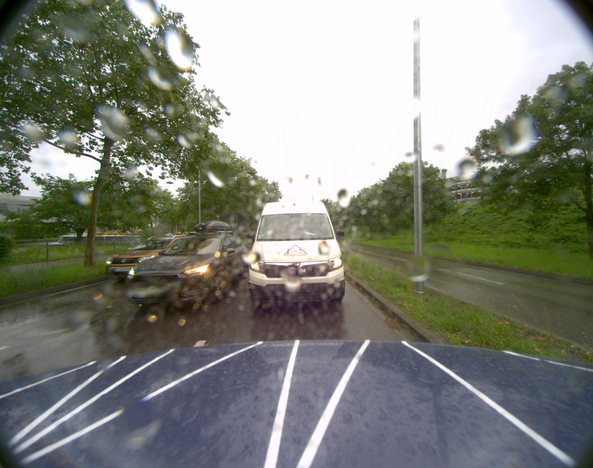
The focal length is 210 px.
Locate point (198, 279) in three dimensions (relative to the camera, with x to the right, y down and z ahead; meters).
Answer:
(-2.05, 0.90, 4.32)

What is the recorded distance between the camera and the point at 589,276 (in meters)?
7.29

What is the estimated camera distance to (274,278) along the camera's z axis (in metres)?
3.83

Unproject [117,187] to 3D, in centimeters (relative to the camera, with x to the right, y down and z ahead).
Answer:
(-1124, -301, 1298)

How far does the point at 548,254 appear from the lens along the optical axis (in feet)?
42.7

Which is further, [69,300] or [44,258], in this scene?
[44,258]

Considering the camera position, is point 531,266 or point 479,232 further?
point 479,232

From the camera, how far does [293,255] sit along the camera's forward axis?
4.16 meters

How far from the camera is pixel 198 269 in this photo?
14.7ft

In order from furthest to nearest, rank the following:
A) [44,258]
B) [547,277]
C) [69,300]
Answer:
[44,258], [547,277], [69,300]

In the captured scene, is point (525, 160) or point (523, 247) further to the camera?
point (523, 247)

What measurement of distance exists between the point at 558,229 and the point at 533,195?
1007cm

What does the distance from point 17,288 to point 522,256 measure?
858 inches

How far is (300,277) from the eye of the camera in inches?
149

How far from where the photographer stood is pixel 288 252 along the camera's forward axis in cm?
427

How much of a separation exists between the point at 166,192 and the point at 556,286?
5203 cm

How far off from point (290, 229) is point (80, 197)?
1142 inches

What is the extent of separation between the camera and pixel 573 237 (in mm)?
13636

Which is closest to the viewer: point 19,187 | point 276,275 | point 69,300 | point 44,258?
point 276,275

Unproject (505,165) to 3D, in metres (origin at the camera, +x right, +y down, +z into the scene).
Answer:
(9.98, -3.39, 10.02)

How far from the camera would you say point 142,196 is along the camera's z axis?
13157 mm

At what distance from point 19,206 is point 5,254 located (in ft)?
208

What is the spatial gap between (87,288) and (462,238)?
91.1 ft
